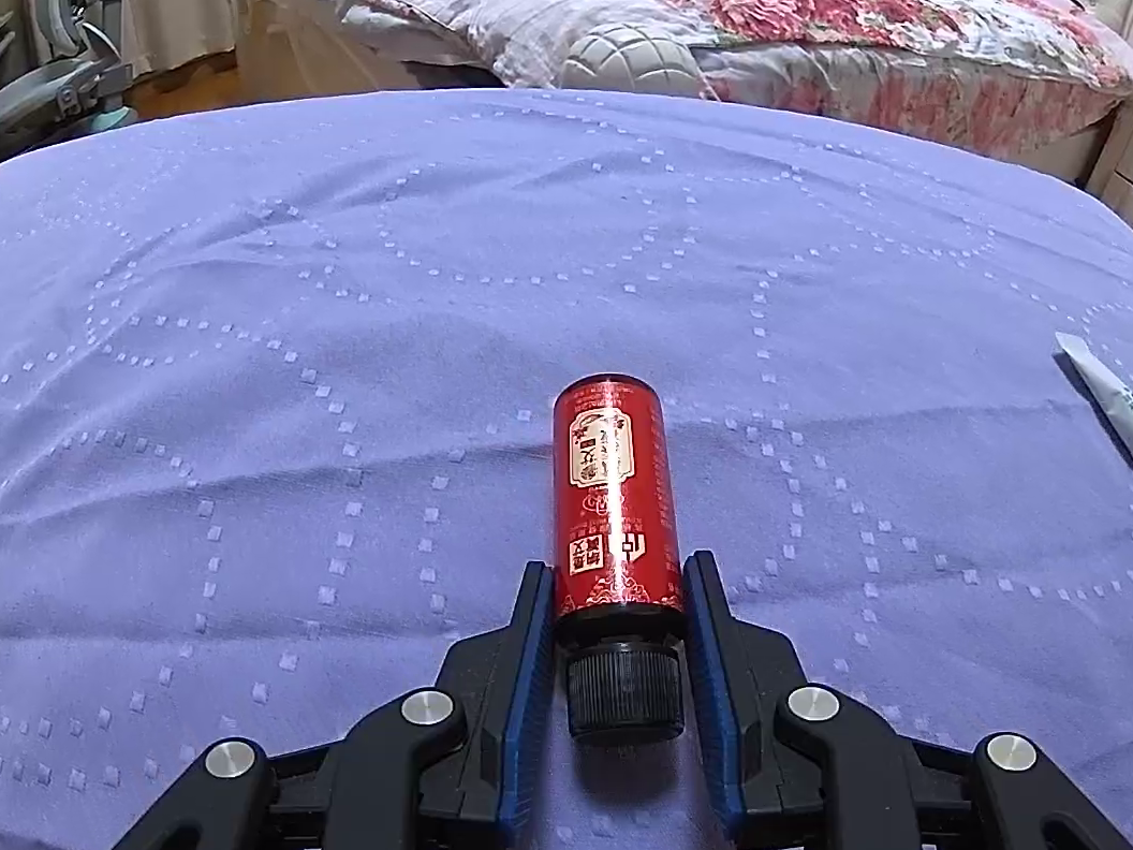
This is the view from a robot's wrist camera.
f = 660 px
Seen from the camera, of the red bottle and the purple cloth the further one is the purple cloth.
Width-wise, the red bottle comes in at 0.022 m.
